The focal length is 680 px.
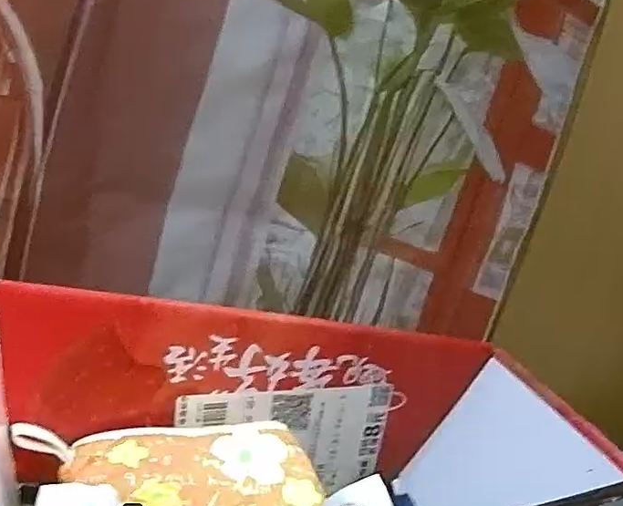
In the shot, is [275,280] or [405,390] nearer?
[405,390]

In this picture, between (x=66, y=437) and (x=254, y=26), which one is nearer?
(x=66, y=437)

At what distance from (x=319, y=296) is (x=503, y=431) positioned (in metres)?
0.290

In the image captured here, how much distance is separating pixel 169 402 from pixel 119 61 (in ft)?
0.885

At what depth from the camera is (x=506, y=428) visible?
385 millimetres

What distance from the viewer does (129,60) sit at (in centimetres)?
48.6

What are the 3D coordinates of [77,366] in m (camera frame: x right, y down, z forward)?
(-0.117, 0.055, 0.323)

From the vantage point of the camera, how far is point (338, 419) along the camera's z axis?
39.5 centimetres

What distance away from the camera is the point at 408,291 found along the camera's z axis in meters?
0.685

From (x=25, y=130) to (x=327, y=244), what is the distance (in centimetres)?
28.4

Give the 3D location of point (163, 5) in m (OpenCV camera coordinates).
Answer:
(-0.105, -0.187, 0.478)

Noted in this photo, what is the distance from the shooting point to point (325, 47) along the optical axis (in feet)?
1.788

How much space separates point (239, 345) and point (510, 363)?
0.572 feet

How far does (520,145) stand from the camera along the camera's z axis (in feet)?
2.185

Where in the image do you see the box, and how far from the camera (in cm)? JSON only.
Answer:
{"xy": [88, 355], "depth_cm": 32.4}

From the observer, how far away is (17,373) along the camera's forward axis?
311 millimetres

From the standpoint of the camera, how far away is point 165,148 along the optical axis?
0.530 meters

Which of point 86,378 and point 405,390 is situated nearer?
point 86,378
